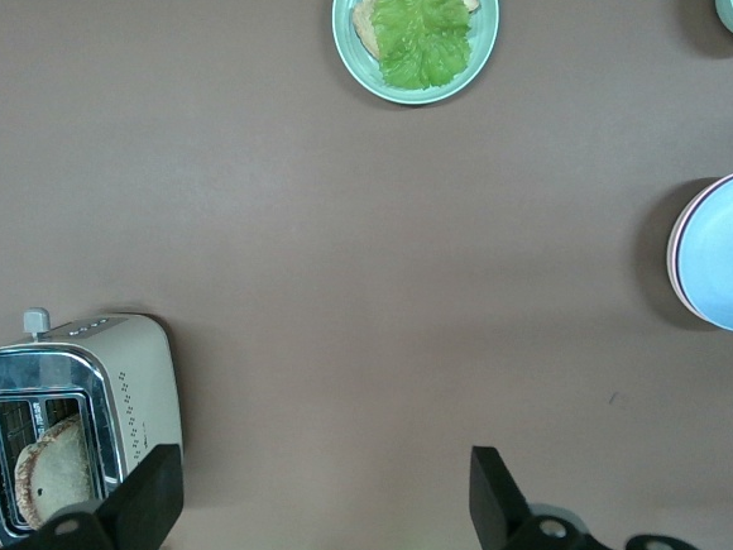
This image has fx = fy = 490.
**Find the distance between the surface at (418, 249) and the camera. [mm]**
645 mm

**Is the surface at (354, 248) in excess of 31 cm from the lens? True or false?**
true

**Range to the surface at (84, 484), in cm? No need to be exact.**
51 cm

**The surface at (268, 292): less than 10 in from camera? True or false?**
false

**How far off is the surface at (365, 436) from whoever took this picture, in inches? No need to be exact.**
27 in

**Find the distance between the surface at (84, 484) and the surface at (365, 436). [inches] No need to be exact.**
14 in

